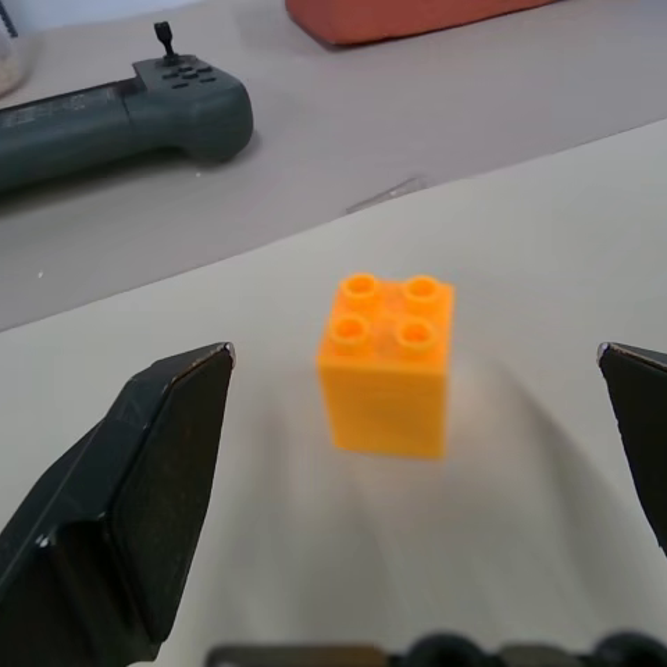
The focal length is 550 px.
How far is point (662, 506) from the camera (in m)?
0.082
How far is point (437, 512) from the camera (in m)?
0.134
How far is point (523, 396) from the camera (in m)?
0.157
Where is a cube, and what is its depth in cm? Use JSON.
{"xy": [388, 366], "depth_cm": 12.7}
